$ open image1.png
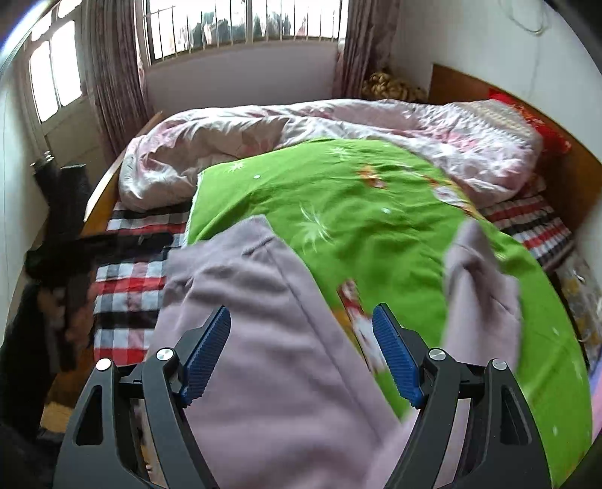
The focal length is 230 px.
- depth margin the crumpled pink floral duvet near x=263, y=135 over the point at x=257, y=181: 24.2 cm
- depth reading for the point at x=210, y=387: 15.5 cm
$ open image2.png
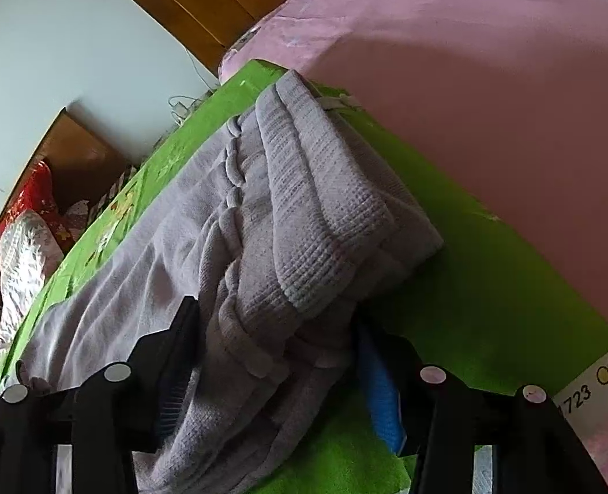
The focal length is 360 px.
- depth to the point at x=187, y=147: 44.3 cm
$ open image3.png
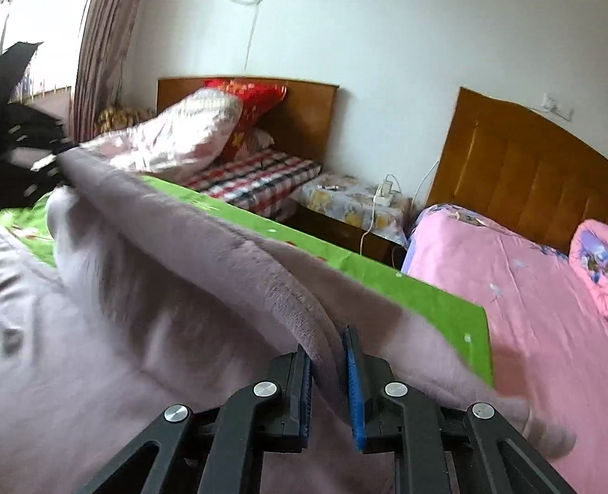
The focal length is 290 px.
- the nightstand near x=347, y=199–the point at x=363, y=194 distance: 15.3 cm
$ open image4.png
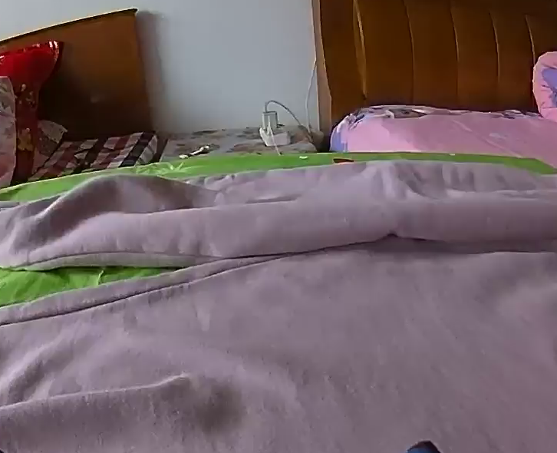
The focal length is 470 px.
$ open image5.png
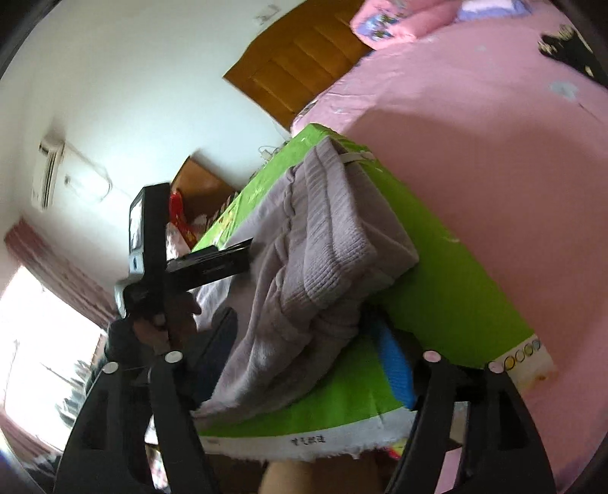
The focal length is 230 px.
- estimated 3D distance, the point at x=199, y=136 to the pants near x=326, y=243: 172.3 cm
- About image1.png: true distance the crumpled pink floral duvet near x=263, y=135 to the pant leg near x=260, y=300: 52.9 cm
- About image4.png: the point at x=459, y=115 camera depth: 140.1 cm
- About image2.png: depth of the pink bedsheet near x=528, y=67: 25.9 cm
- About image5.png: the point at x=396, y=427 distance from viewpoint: 8.2 cm
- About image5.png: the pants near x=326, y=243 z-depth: 11.6 cm
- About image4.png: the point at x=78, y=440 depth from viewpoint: 17.4 cm
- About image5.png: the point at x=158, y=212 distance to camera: 18.2 cm
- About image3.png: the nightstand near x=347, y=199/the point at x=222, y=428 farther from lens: the nightstand near x=347, y=199
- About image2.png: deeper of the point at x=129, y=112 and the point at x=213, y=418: the point at x=129, y=112
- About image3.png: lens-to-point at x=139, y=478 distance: 4.4 cm
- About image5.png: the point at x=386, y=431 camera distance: 8.4 cm
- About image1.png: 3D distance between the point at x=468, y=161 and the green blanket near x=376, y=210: 68.1 cm
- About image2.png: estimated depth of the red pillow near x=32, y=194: 132.1 cm
